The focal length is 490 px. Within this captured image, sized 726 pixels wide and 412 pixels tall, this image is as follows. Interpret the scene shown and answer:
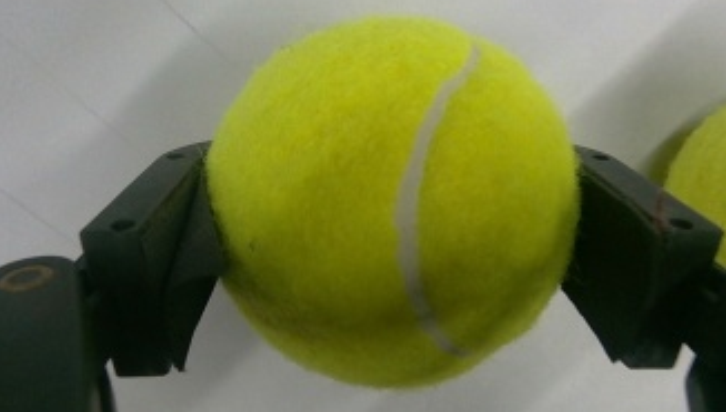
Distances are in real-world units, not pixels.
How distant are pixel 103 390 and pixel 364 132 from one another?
0.166 feet

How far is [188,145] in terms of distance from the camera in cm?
11.5

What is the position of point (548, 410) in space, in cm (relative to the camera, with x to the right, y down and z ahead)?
(6.1, 6.8, 15.9)

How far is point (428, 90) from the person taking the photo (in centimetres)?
7.8

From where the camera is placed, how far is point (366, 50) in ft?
0.268

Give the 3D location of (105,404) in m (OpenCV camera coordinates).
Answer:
(-0.032, 0.025, 0.060)

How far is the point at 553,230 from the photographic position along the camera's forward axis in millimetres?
85

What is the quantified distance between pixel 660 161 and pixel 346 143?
0.357 ft

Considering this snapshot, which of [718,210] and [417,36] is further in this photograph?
[718,210]

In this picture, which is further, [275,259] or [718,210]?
[718,210]

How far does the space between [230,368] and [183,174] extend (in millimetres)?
70

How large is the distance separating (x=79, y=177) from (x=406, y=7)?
0.089 meters

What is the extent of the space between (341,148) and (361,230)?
13 mm

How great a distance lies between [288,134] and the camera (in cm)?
7.9

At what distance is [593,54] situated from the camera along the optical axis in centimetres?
12.7

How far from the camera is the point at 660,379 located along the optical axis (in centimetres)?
16.3

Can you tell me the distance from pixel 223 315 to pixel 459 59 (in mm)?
92

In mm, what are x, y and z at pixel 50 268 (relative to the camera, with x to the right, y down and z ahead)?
(-48, 10, 74)

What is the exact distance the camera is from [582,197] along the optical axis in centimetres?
9.5

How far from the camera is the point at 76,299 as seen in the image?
6.7cm
